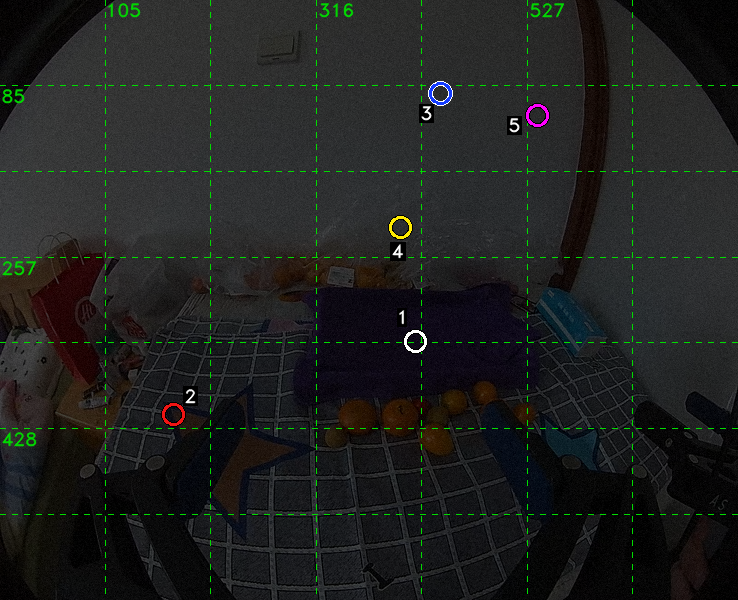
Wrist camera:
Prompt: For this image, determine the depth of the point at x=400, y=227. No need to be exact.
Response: 0.56 m

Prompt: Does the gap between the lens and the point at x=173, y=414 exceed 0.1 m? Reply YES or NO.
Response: YES

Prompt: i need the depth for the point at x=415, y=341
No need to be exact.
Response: 0.44 m

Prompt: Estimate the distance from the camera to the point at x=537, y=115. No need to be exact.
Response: 0.46 m

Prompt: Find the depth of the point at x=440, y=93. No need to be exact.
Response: 0.45 m

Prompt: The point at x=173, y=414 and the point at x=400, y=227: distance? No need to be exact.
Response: 0.52 m

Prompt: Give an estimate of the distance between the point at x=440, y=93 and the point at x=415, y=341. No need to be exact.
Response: 0.52 m

